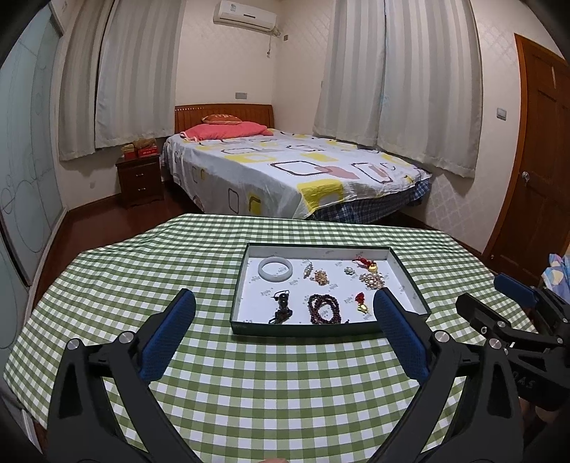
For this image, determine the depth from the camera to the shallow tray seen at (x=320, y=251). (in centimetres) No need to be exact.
47 centimetres
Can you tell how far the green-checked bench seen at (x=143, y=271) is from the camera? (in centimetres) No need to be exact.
40 centimetres
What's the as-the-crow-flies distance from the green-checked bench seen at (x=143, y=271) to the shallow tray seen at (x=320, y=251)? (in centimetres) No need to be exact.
39 centimetres
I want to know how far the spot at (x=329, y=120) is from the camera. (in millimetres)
2056 millimetres
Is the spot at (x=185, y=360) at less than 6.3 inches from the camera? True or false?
False
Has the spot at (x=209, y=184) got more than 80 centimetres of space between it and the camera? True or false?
True
